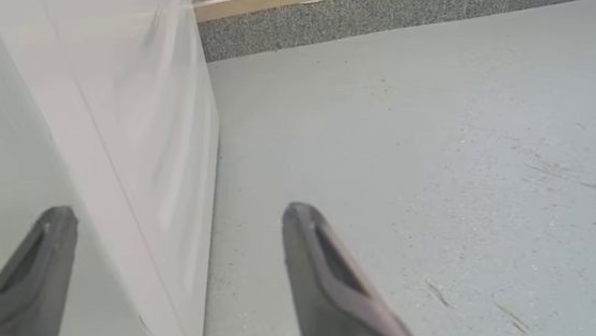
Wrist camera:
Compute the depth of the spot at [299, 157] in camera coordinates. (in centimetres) 70.6
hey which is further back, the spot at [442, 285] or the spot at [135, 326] spot at [442, 285]
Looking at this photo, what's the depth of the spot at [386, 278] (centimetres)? 57.7
